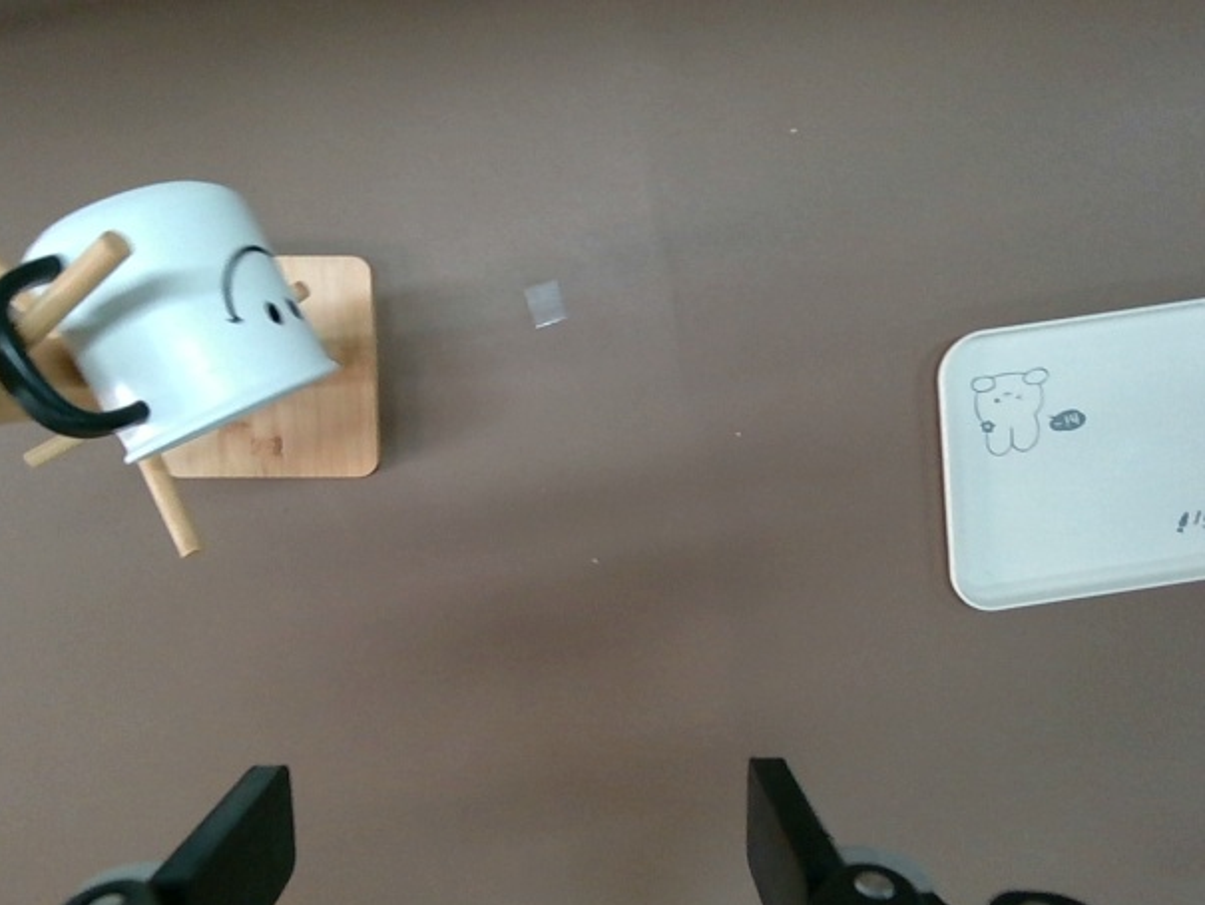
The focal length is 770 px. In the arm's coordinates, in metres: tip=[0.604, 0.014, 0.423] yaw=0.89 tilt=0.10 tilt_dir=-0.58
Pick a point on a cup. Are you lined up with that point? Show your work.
Cup: at (194, 337)
Where the gripper would land: (554, 464)
Offset right in the image: about -0.126 m
Offset up in the image: about 0.096 m
Image right, in the arm's axes = (cos(yaw), sin(yaw)) = (cos(0.89), sin(0.89)) = (0.629, 0.777)
Image up, in the arm's axes = (-sin(yaw), cos(yaw)) = (-0.777, 0.629)
Move = offset right * image right + offset up * image up = -0.126 * (0.629, 0.777) + 0.096 * (-0.777, 0.629) = (-0.154, -0.038) m
New position = tip + move = (0.604, 0.014) + (-0.154, -0.038) = (0.450, -0.024) m
Length of the move = sqrt((-0.154)^2 + (-0.038)^2) = 0.159 m
Lined up (within 0.02 m)? 0.159 >= 0.02, so no
